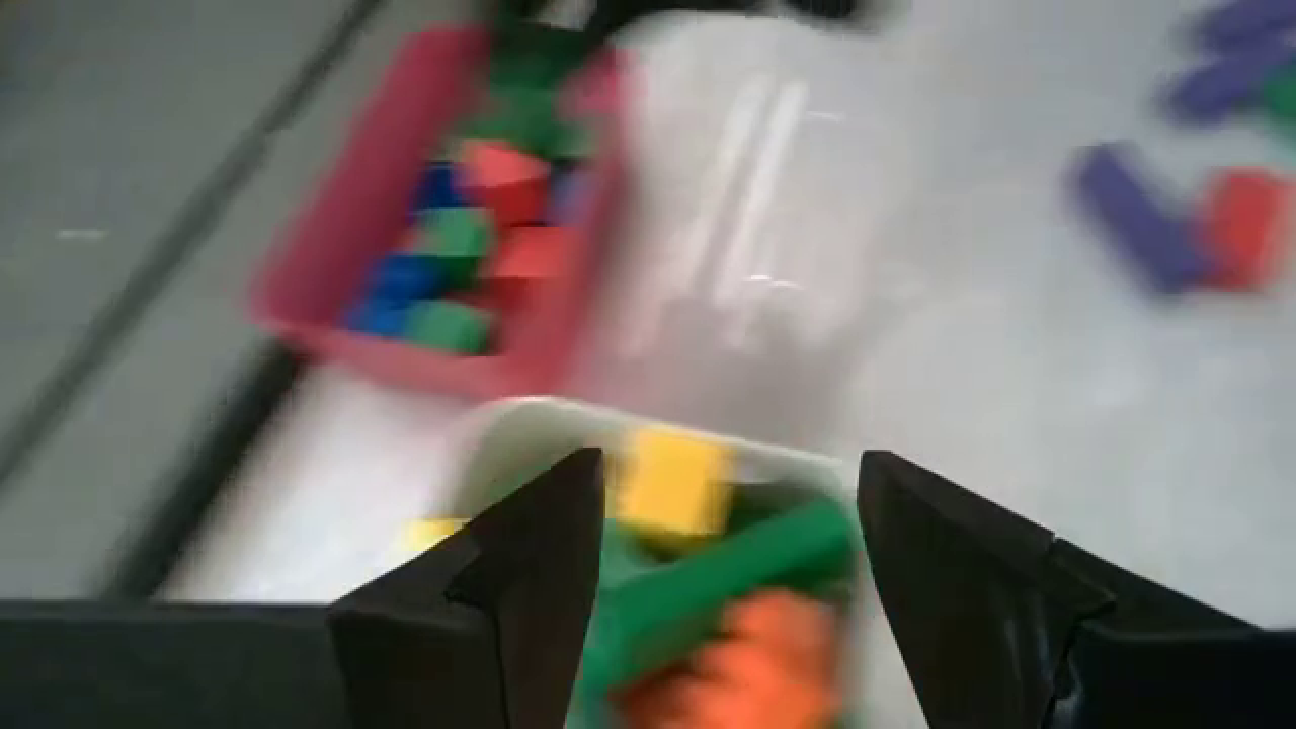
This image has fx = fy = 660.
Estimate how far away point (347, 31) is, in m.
1.798
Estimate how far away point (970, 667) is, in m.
0.072
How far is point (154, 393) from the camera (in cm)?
135.1
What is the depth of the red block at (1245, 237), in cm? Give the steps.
Real size ≈ 5.7 cm
Edges: (1242, 289), (1250, 170)
Size in the image = √((1250 - 1242)² + (289 - 170)²) = 119 px
Distance from the camera = focal length × real size / size in the image = 660 × 5.7 / 119 = 31.6 cm
